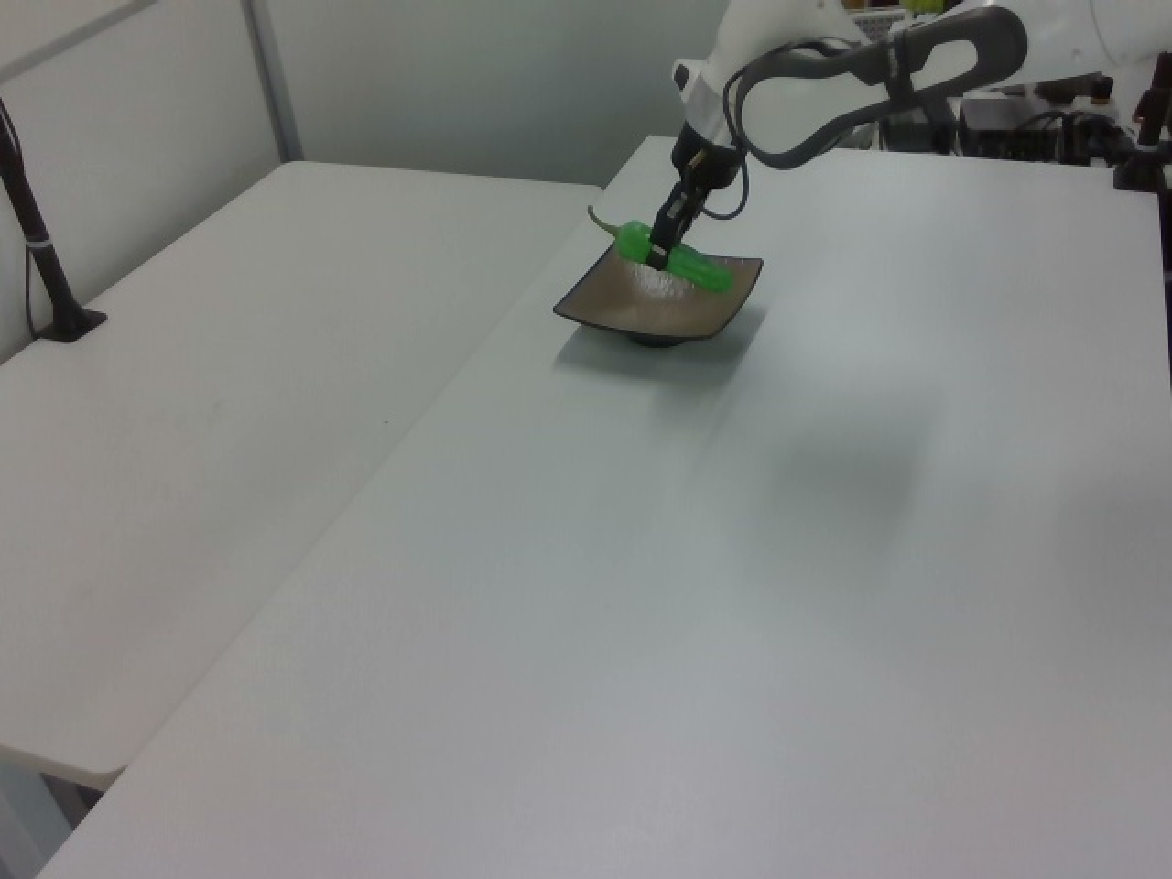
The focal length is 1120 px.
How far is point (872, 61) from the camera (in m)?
0.946
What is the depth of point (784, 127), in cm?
99.7
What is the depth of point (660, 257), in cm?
127.3
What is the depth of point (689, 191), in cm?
120.0
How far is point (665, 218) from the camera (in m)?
1.201
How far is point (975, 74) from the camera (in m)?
0.914
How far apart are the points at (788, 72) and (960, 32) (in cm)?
14.9
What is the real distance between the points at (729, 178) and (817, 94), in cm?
22.6
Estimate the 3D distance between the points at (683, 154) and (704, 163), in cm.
2.5
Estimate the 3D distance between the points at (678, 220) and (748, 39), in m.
0.202
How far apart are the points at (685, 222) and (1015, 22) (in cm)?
42.7
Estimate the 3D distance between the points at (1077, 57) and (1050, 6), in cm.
4.9
